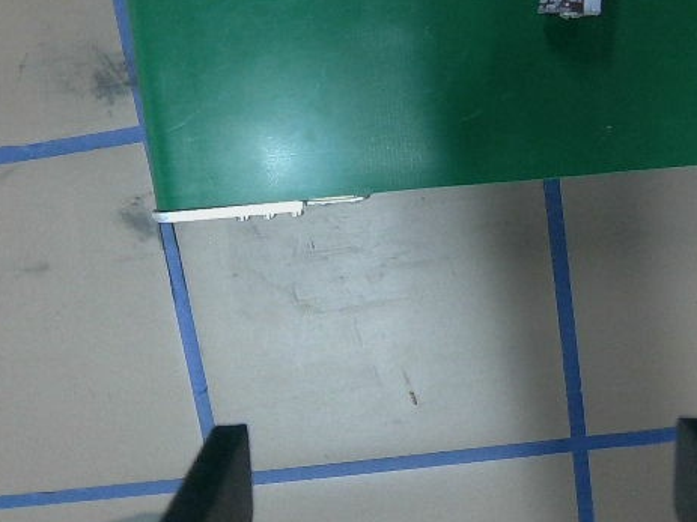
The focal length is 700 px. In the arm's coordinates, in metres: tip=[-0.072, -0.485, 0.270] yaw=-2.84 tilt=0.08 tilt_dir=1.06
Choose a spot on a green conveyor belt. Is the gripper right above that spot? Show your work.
Green conveyor belt: at (340, 42)
Where the gripper would land: (449, 208)
Offset right in the picture ≈ -0.055 m
Offset up in the picture ≈ 0.099 m
Picture right, in the arm's axes = (cos(yaw), sin(yaw)) = (cos(-2.84), sin(-2.84)) = (-0.955, -0.297)
Picture up, in the arm's axes = (-sin(yaw), cos(yaw)) = (0.297, -0.955)
Move = offset right × picture right + offset up × picture up = -0.055 × (-0.955, -0.297) + 0.099 × (0.297, -0.955) = (0.082, -0.078) m
Goal = tip + move = (-0.072, -0.485) + (0.082, -0.078) = (0.010, -0.563) m
Length of the move = √(0.082² + (-0.078)²) = 0.113 m
Lined up (within 0.02 m)? 0.113 ≥ 0.02, so no
